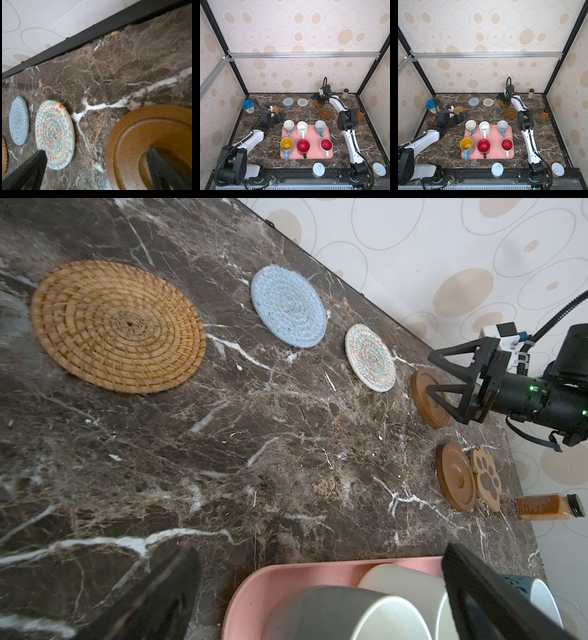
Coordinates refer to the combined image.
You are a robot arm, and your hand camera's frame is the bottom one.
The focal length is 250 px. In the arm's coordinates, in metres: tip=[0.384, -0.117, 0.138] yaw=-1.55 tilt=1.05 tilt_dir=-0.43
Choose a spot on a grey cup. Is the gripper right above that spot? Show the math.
Grey cup: pixel (327, 611)
Spot straight below the gripper: (215, 553)
Offset right in the picture ≈ 0.046 m
Offset up in the picture ≈ -0.029 m
Picture right, in the arm's axes = (cos(yaw), sin(yaw)) = (cos(-1.55), sin(-1.55)) = (0.021, -1.000)
Picture up, in the arm's axes = (-sin(yaw), cos(yaw)) = (1.000, 0.021)
Move = offset right × picture right + offset up × picture up = 0.046 × (0.021, -1.000) + (-0.029) × (1.000, 0.021) = (-0.028, -0.047) m
New position = tip + move = (0.384, -0.117) + (-0.028, -0.047) = (0.356, -0.164) m
Length of the move = √((-0.028)² + (-0.047)²) = 0.055 m
Lined up (within 0.02 m)? 0.055 ≥ 0.02, so no
